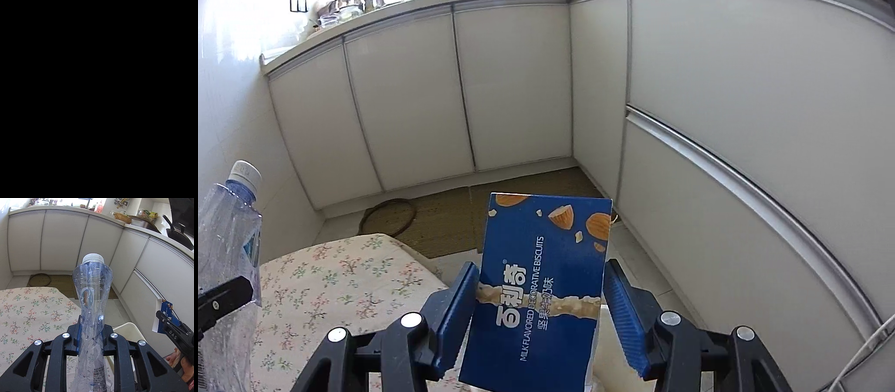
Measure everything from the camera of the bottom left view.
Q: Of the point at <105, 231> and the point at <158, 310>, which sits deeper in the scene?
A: The point at <105, 231> is deeper.
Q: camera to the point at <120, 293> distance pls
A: Around 920 mm.
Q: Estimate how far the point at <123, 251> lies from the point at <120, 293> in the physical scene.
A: 440 mm or so.
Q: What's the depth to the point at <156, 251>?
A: Approximately 509 mm.
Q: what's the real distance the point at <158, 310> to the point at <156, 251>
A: I'd say 542 mm.
